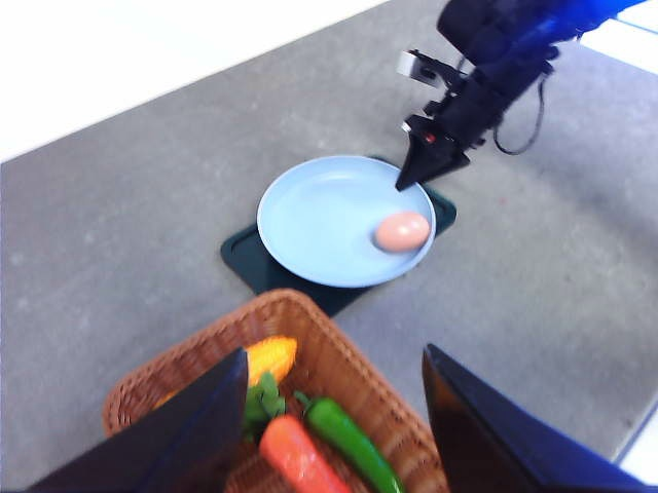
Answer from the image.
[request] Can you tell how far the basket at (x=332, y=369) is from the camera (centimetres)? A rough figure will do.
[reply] 42 centimetres
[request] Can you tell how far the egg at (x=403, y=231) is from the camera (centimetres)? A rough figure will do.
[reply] 54 centimetres
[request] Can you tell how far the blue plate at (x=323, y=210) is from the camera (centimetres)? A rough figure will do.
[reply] 61 centimetres
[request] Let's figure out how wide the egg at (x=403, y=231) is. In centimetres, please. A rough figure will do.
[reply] 7 centimetres
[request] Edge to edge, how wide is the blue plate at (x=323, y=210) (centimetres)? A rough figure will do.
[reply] 21 centimetres
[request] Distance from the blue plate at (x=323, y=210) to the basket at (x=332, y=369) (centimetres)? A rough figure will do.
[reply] 24 centimetres
